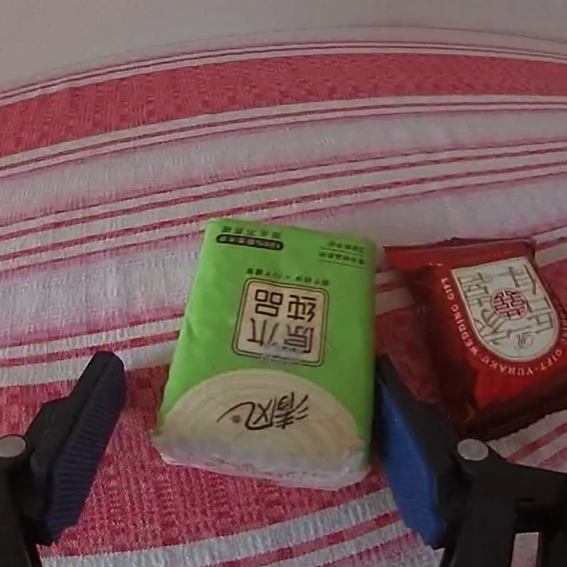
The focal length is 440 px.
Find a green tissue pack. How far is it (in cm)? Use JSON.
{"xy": [271, 386], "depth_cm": 9.3}
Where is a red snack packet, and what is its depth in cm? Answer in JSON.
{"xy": [508, 350], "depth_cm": 9.6}
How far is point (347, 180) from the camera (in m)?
0.162
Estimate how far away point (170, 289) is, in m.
0.133
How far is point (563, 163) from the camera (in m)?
0.173
